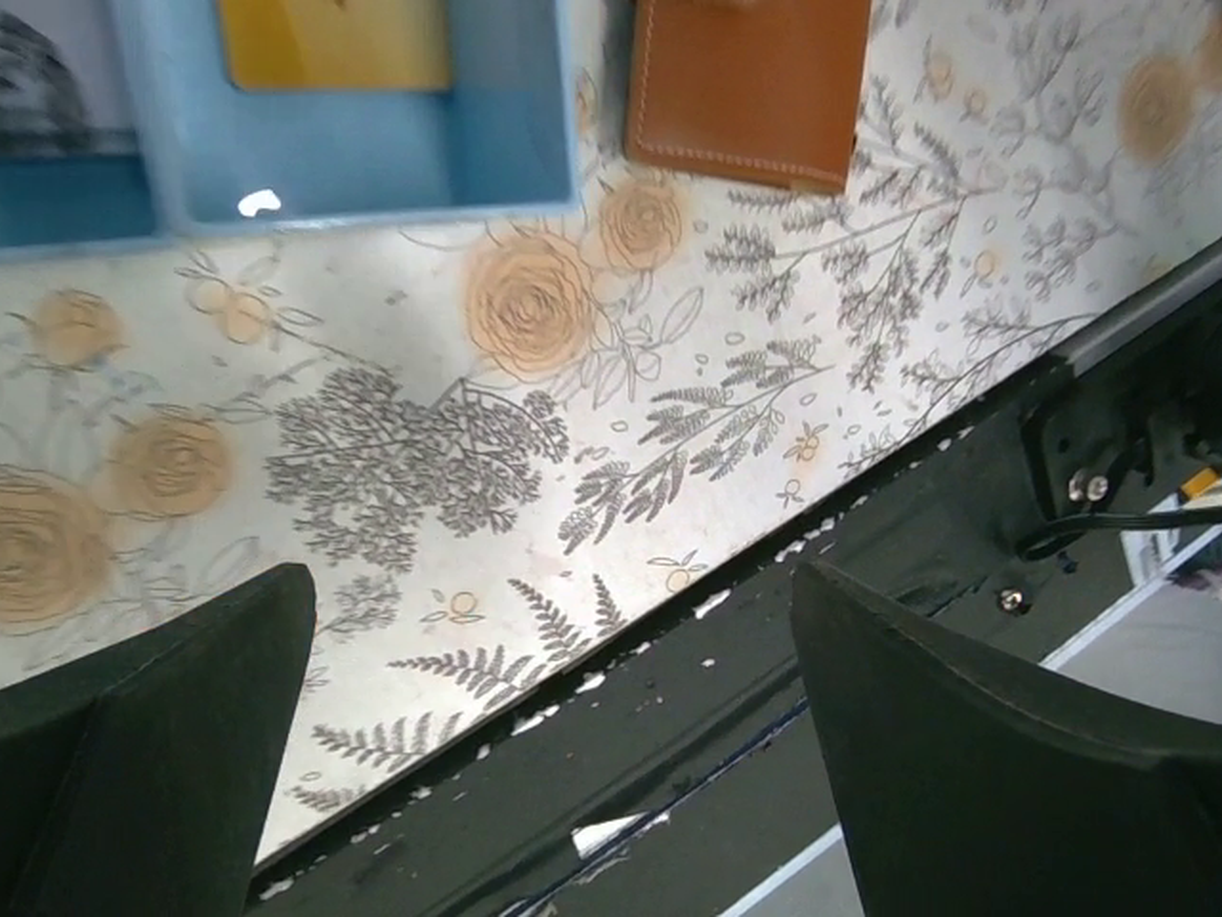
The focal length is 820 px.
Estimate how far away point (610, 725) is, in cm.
27.7
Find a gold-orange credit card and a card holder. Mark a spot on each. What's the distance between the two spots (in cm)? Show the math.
Gold-orange credit card: at (302, 42), depth: about 19.5 cm
Card holder: at (745, 67), depth: about 22.3 cm
Offset in the image plane: about 11.2 cm
Depth offset = 22.3 - 19.5 = 2.8 cm
Straight-line distance = sqrt(offset in the image plane^2 + depth offset^2) = sqrt(11.2^2 + 2.8^2) = 11.5 cm
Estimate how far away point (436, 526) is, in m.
0.240
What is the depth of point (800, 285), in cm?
26.7
